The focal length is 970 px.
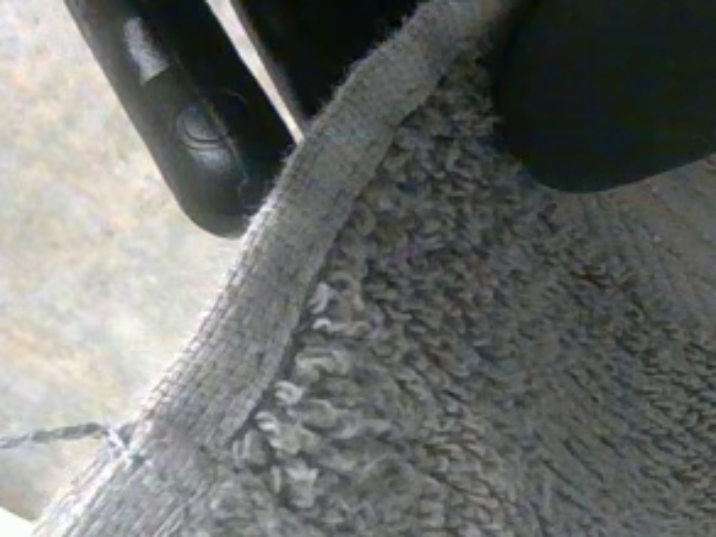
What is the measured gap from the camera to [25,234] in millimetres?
677

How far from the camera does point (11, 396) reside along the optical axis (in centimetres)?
70.1

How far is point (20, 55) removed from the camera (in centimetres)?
65.0

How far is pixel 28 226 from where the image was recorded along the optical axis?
26.62 inches

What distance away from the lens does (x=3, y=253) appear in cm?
67.8

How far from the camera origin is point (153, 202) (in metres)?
0.686

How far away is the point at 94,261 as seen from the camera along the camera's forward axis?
68.9cm
